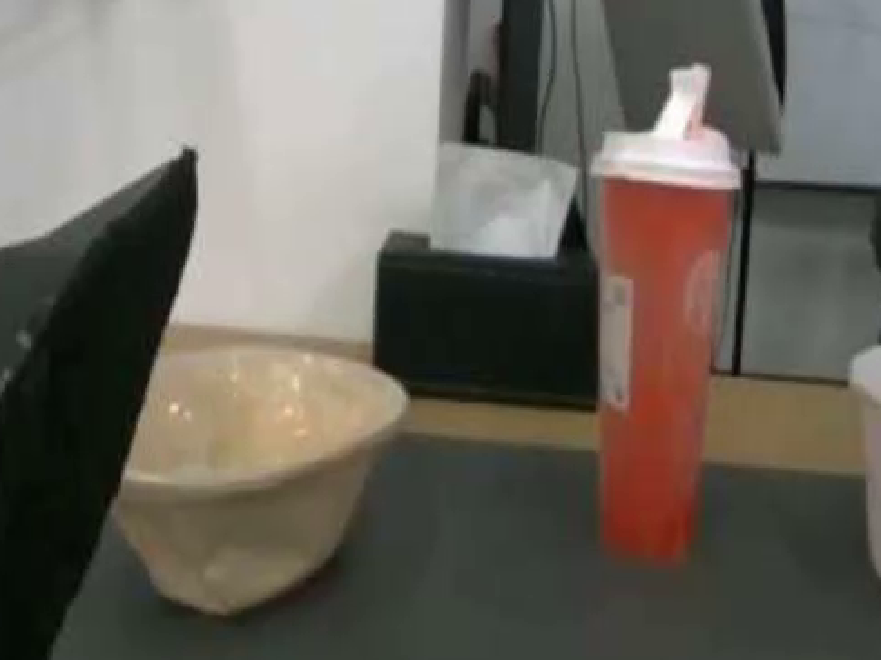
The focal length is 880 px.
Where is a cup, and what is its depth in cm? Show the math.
Location: (668, 182)
Edge pixels: (600, 316), (716, 313)
Span in the image = sqrt((716 - 600)^2 + (316 - 313)^2) = 116 px
True span ≈ 6.6 cm
Distance from the camera = focal length * true span / span in the image = 880 * 6.6 / 116 = 50.1 cm
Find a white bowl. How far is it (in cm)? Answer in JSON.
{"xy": [222, 517], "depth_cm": 40.5}
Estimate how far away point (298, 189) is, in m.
0.919
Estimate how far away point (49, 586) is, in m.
0.097
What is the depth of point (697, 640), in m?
0.442
